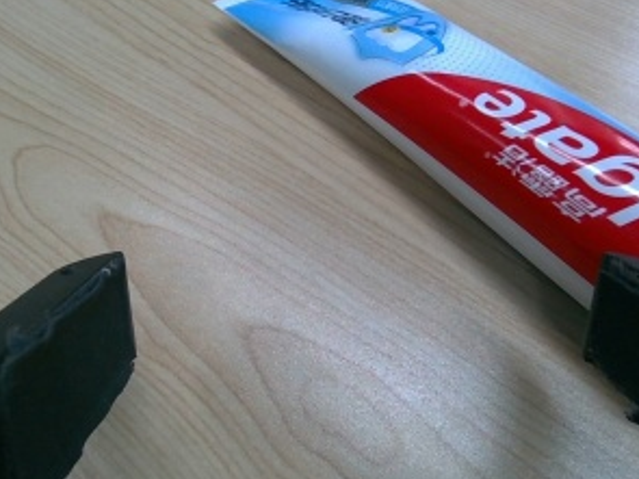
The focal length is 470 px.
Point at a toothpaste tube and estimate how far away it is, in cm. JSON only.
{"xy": [581, 191], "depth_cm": 10.0}
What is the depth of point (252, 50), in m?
0.18
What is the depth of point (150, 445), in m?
0.10
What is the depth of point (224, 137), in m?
0.15
